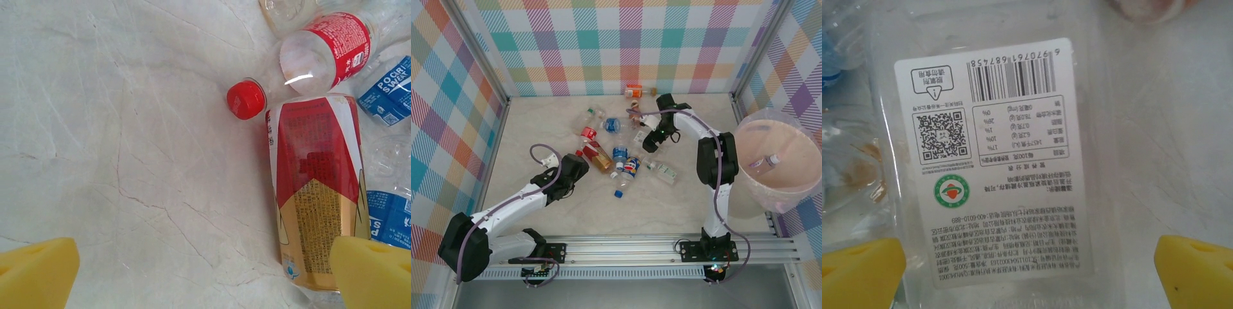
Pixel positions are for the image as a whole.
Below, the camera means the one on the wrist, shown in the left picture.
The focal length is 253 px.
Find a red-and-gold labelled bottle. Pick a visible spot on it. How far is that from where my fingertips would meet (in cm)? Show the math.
Where the fingertips would meet: pixel (203, 250), depth ≈ 9.3 cm
Red-and-gold labelled bottle: pixel (318, 206), depth ≈ 17.6 cm
Forward = object depth − fingertip depth = 17.6 − 9.3 = 8.3 cm
Right of the fingertips ≈ 8.1 cm
Down from the fingertips ≈ 0.0 cm
Straight-line distance = √(forward² + right² + down²) = √(8.3² + 8.1² + 0.0²) = 11.6 cm
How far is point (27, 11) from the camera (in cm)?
17.2
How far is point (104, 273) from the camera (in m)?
0.164
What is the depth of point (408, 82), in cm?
25.1
